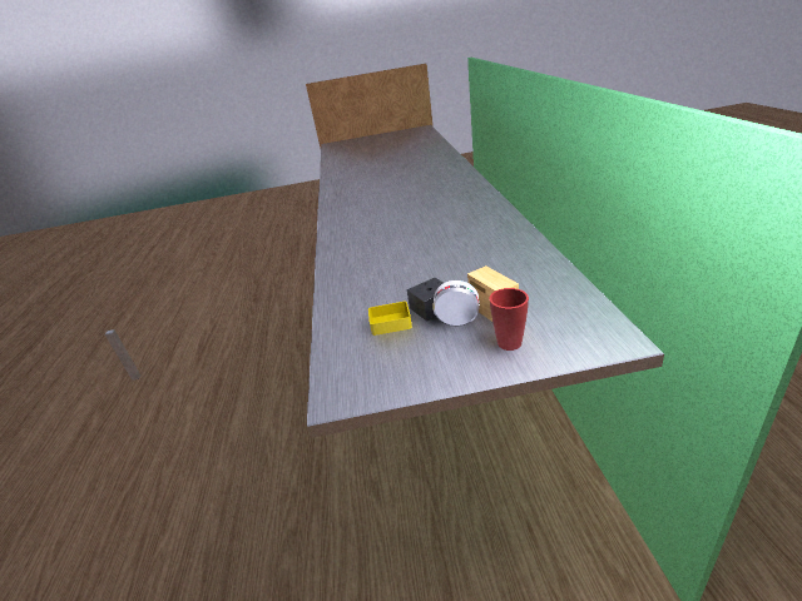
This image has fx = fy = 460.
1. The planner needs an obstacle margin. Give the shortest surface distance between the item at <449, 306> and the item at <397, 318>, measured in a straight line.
4.7 cm.
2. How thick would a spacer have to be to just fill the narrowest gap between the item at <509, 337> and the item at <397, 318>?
16.4 cm.
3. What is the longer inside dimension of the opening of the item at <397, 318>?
7.5 cm.
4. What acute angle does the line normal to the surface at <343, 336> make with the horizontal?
90 degrees.
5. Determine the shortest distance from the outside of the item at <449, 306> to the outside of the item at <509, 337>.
4.9 cm.
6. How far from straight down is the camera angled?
58 degrees.
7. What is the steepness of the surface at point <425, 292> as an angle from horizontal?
1 degree.
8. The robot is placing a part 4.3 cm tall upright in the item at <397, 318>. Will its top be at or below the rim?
No.
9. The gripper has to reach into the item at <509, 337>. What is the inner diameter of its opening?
5.6 cm.
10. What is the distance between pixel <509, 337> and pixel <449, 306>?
13.0 cm.
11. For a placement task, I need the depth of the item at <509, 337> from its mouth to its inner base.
9.2 cm.
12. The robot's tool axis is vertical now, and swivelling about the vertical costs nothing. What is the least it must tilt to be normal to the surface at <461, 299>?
90 degrees.
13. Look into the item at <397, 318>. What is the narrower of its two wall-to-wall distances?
5.7 cm.
